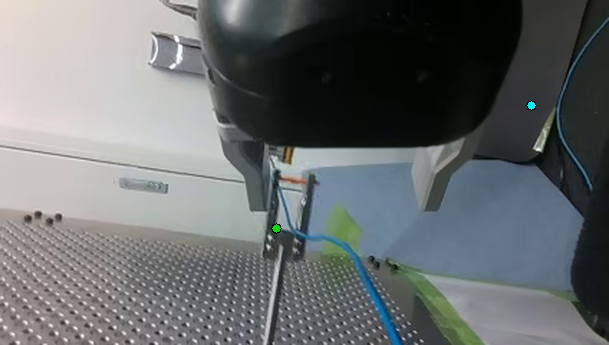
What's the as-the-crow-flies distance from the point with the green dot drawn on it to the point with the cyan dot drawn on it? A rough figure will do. approx. 44 inches
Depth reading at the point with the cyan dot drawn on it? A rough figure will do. approx. 47 inches
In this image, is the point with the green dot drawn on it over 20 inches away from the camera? nope
